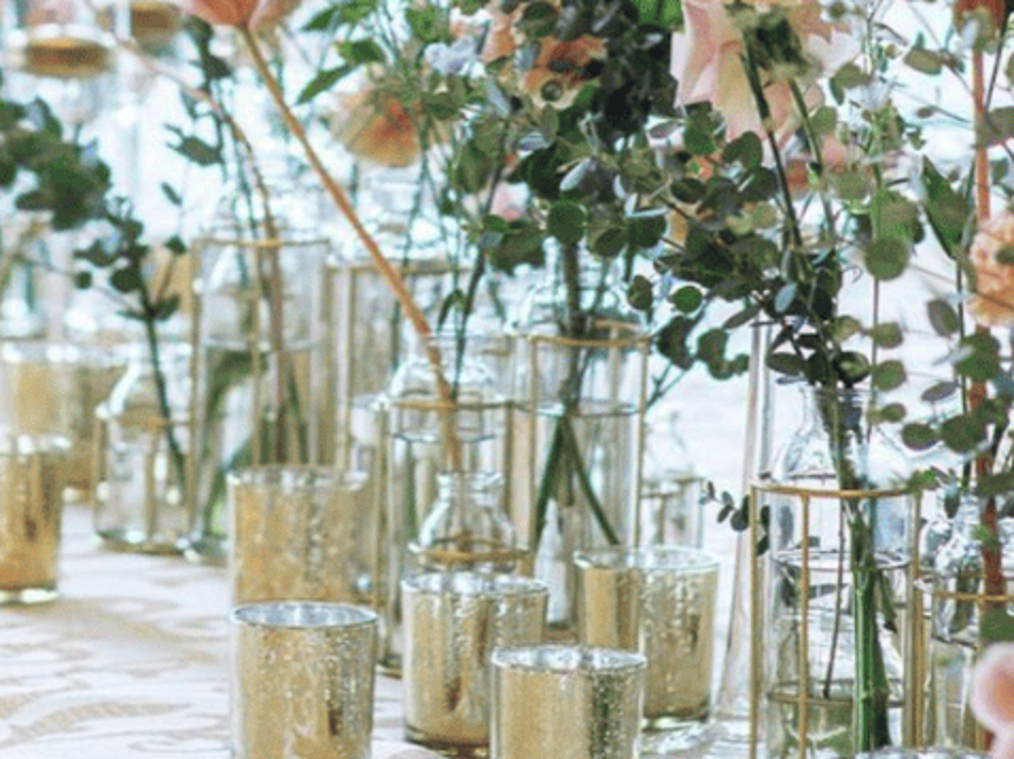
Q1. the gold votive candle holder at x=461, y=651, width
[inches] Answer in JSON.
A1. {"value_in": 2.0}

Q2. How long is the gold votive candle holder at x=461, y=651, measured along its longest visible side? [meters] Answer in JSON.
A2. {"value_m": 0.074}

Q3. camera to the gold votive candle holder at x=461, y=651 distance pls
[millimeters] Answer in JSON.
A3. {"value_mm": 1988}

